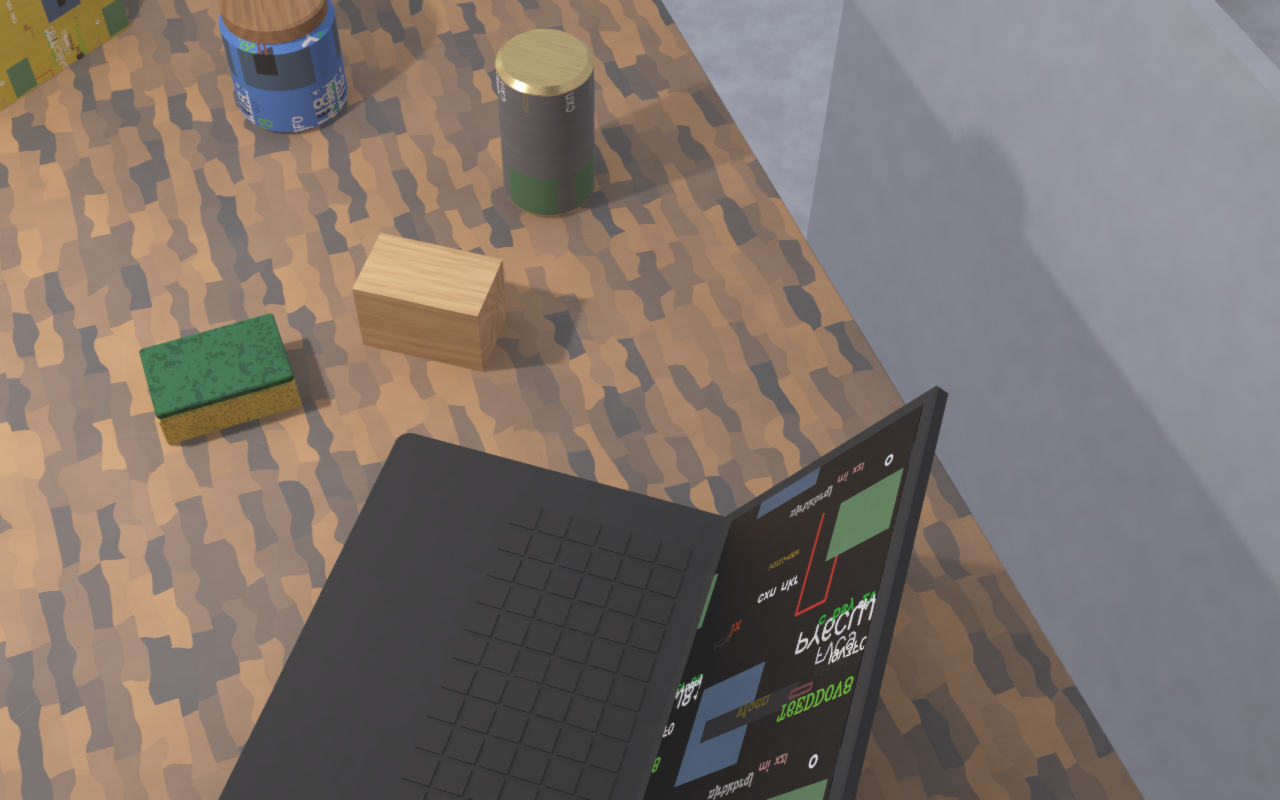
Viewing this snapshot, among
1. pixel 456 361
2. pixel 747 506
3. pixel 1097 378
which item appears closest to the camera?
pixel 747 506

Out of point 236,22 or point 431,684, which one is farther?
point 236,22

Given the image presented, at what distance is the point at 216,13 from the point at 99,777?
0.65 metres

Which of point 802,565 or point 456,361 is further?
point 456,361

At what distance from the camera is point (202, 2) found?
123.2 centimetres

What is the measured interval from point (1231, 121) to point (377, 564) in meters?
0.67

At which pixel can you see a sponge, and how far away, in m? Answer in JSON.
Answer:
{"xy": [219, 378], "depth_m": 0.962}

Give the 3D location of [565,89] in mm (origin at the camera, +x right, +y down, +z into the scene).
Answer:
(-49, -204, 1004)

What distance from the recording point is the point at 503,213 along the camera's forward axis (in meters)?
1.10

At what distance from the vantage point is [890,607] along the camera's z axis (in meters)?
0.70

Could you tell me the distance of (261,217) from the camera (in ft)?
3.58

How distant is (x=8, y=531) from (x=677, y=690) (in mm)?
422

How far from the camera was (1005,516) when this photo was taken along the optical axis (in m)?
1.60

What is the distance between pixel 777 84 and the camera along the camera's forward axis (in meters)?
2.33

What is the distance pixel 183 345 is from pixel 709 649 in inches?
15.59

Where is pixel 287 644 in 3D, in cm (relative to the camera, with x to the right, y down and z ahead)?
(-20.5, 14.2, 88.8)

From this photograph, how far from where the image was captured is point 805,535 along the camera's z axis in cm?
81.9

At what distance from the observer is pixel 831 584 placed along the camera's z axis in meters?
0.76
